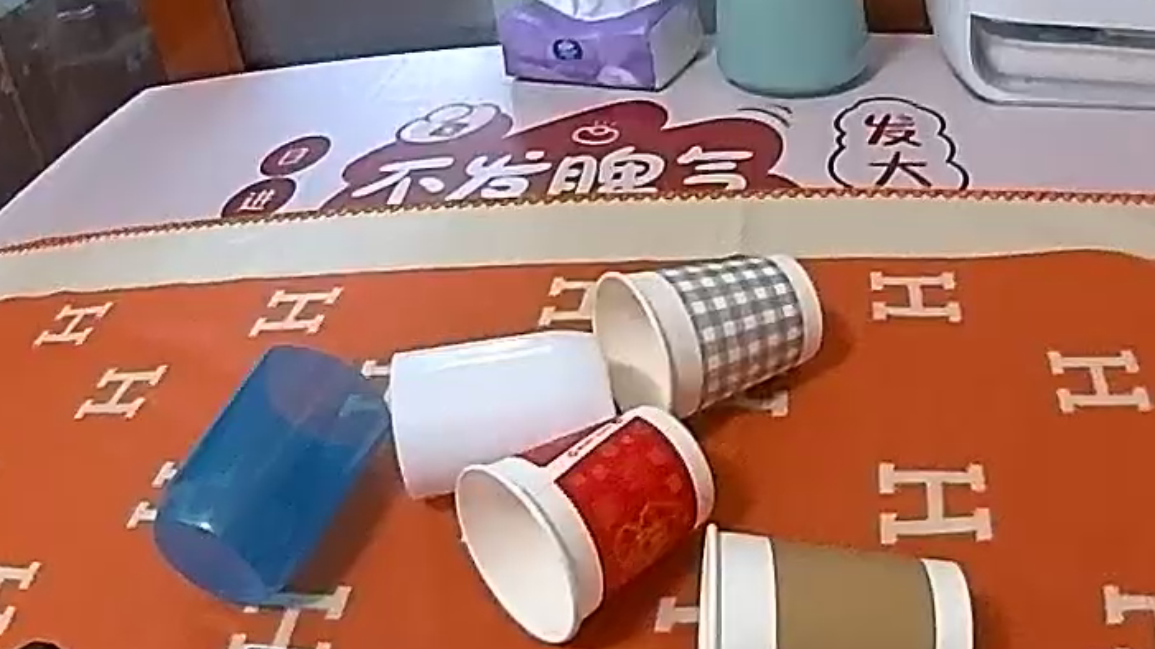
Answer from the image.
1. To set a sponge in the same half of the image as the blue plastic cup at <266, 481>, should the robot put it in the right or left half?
left
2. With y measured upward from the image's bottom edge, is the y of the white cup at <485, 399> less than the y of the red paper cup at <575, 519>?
no
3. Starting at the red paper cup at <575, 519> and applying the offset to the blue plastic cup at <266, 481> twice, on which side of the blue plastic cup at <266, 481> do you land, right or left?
left
